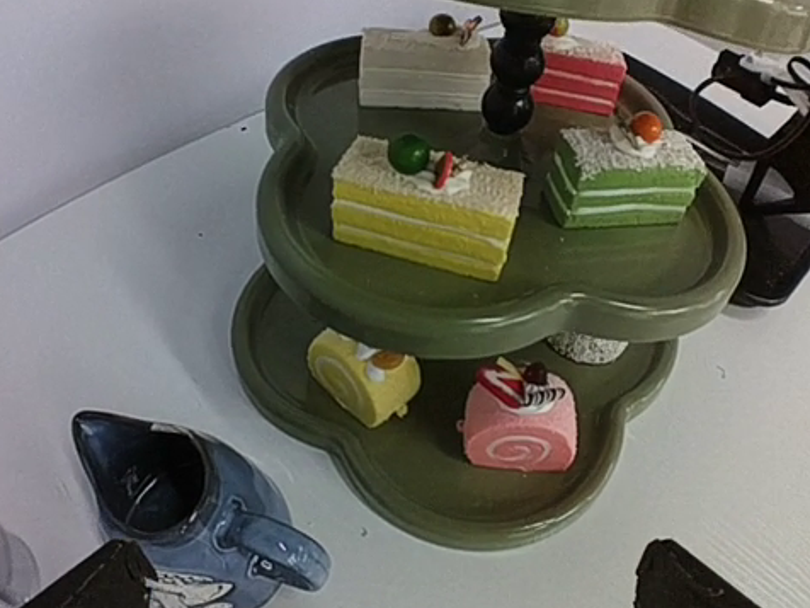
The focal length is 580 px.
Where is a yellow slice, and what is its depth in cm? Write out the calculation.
Pixel: (427, 203)
Edge pixels: (332, 185), (512, 230)
Size in pixels = √((512 − 332)² + (230 − 185)²) = 186 px
True size ≈ 6.4 cm
Depth = focal length × true size ÷ size in pixels = 580 × 6.4 ÷ 186 = 20.0 cm
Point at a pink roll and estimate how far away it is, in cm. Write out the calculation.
Pixel: (521, 419)
Edge pixels: (465, 411), (575, 423)
Size in pixels = √((575 − 465)² + (423 − 411)²) = 111 px
True size ≈ 5.6 cm
Depth = focal length × true size ÷ size in pixels = 580 × 5.6 ÷ 111 = 29.3 cm
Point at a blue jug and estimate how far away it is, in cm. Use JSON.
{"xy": [189, 518], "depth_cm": 19.8}
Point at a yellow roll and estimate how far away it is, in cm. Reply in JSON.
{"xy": [365, 375], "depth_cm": 28.6}
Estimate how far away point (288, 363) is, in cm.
34.0
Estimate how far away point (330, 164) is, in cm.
25.2
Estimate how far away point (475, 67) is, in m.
0.274
